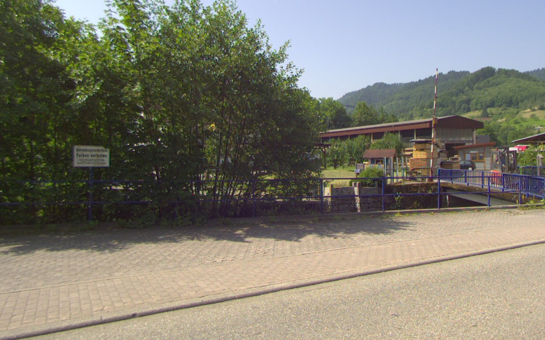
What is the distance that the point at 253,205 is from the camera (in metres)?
12.5

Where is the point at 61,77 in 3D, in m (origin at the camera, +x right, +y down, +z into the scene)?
(-5.15, -2.17, 9.65)

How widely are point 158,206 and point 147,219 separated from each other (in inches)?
33.8

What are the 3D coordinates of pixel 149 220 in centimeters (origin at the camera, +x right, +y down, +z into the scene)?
(-303, 119, 979)

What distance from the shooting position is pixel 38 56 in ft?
32.8

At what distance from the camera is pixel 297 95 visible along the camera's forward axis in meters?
10.3

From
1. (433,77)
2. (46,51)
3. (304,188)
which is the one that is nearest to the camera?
(46,51)

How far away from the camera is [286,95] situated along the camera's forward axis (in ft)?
33.6

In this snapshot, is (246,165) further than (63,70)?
Yes

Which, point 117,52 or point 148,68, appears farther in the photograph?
point 117,52

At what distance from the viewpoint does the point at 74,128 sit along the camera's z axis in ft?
37.3

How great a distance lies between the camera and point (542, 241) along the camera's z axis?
716 centimetres

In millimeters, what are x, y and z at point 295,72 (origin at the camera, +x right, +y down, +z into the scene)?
(617, -2519, 10254)

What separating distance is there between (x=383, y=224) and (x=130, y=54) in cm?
705

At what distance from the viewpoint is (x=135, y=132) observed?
982 cm

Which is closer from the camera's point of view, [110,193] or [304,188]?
[110,193]

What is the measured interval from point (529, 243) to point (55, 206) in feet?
37.2

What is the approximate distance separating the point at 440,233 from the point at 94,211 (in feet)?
31.4

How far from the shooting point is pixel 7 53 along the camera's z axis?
8.77 meters

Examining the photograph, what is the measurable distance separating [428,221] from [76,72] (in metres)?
9.12

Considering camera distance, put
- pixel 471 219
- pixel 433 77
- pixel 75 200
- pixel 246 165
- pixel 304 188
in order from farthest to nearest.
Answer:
pixel 433 77
pixel 246 165
pixel 304 188
pixel 471 219
pixel 75 200

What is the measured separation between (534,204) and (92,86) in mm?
14138

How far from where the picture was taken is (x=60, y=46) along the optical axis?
29.8 feet
